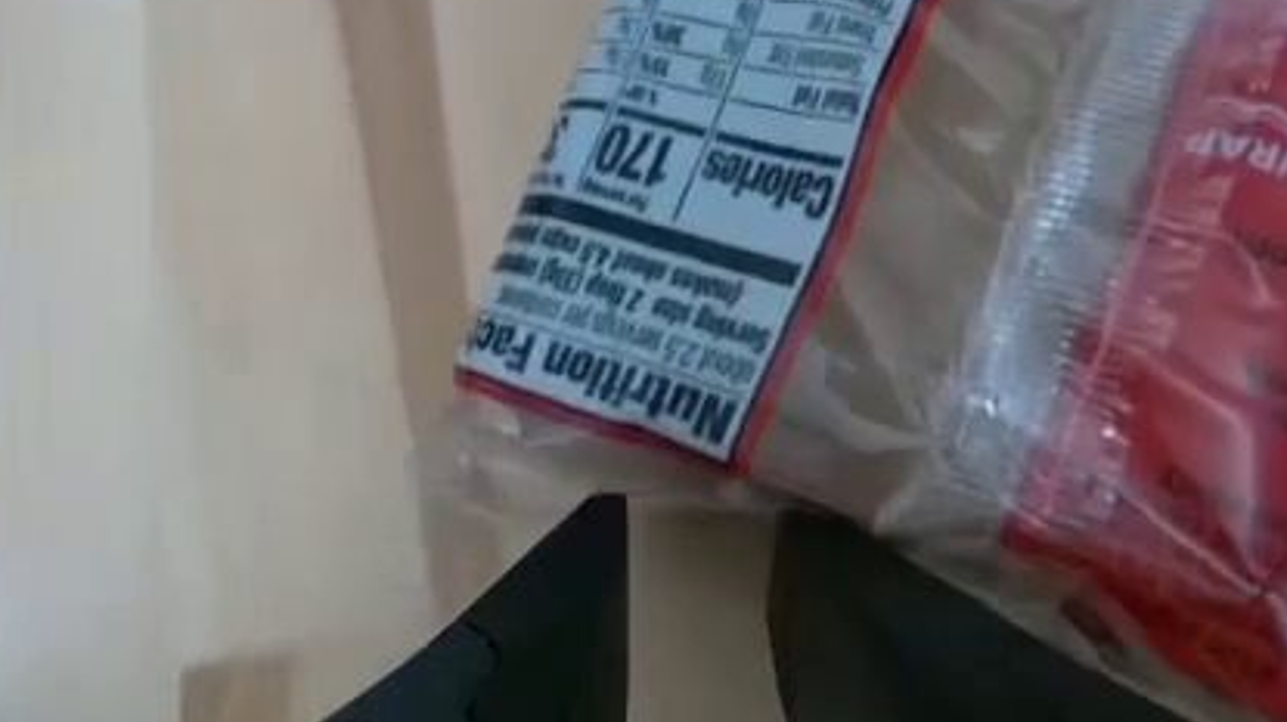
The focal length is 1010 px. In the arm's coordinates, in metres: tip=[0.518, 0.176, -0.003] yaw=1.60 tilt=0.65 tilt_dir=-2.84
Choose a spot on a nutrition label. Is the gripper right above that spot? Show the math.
Nutrition label: pixel (693, 175)
Going straight down, the gripper lands at: (708, 538)
Error right in the image ~ 0.002 m
Error up in the image ~ 0.029 m
Image right, in the arm's axes = (cos(yaw), sin(yaw)) = (cos(1.60), sin(1.60)) = (-0.029, 1.000)
Image up, in the arm's axes = (-sin(yaw), cos(yaw)) = (-1.000, -0.029)
Move = error right * image right + error up * image up = 0.002 * (-0.029, 1.000) + 0.029 * (-1.000, -0.029) = (-0.029, 0.001) m
New position = tip + move = (0.518, 0.176) + (-0.029, 0.001) = (0.489, 0.177) m
Length of the move = sqrt((-0.029)**2 + 0.001**2) = 0.029 m
Lined up (within 0.02 m)? 0.029 >= 0.02, so no
